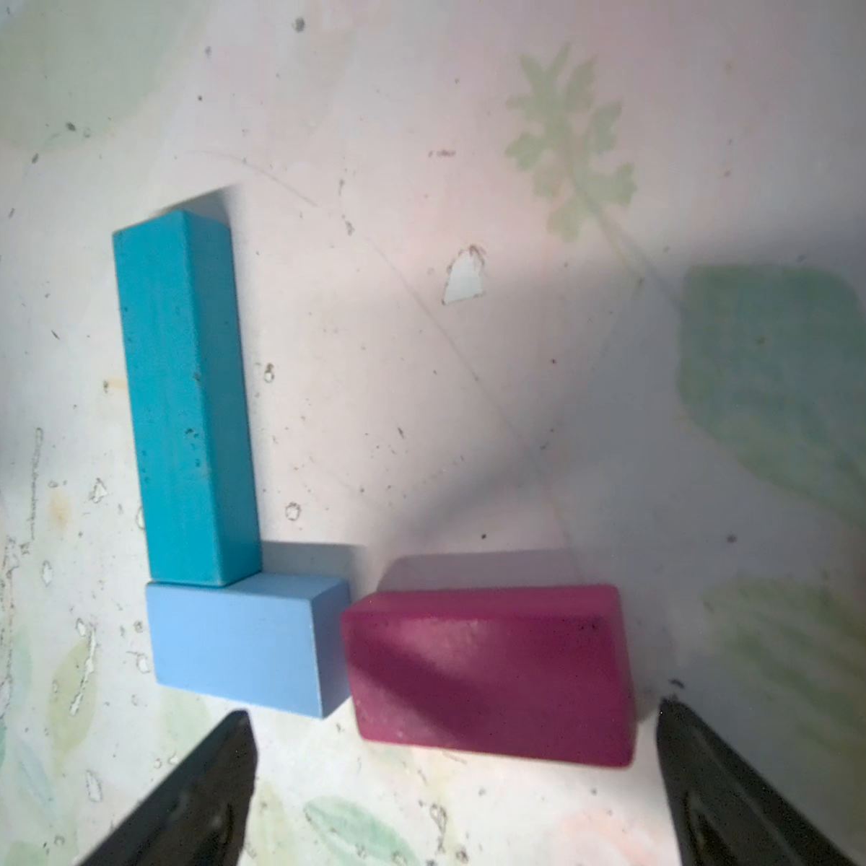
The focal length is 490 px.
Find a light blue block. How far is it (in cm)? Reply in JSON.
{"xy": [175, 265], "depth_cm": 12.0}
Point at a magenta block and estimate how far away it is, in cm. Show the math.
Position in the image: (497, 672)
Opposite edges: (350, 683), (629, 675)
Size in pixels = sqrt((629 - 350)^2 + (683 - 675)^2) = 279 px
Physical size: about 5.9 cm
Distance from the camera = focal length * physical size / size in pixels = 490 * 5.9 / 279 = 10.4 cm
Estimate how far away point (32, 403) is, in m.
0.18
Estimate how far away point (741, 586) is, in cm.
8.9
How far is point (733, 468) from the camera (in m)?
0.09
